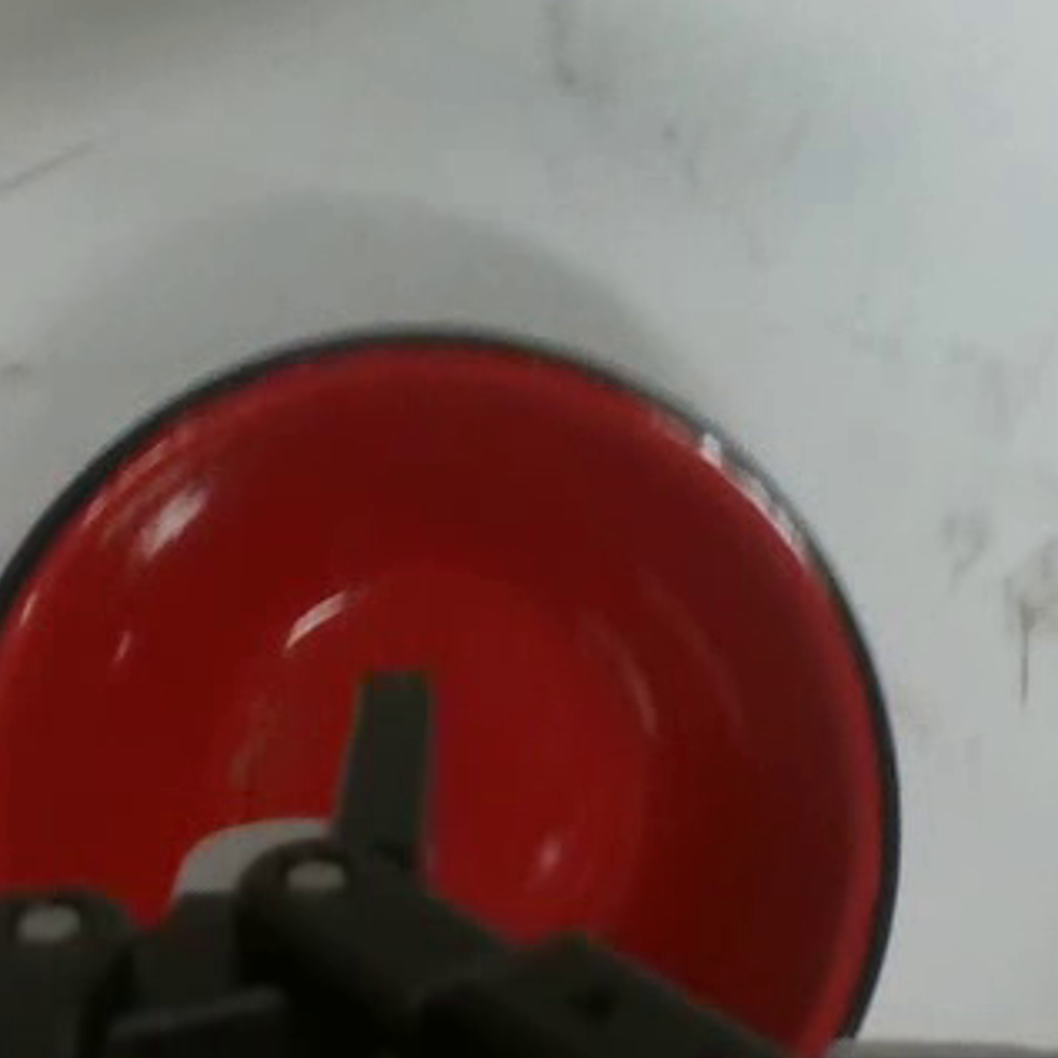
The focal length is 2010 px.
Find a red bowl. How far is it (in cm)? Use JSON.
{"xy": [662, 779], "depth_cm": 38.0}
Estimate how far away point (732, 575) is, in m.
0.349
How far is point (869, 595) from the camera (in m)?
0.398
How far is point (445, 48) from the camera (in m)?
0.409
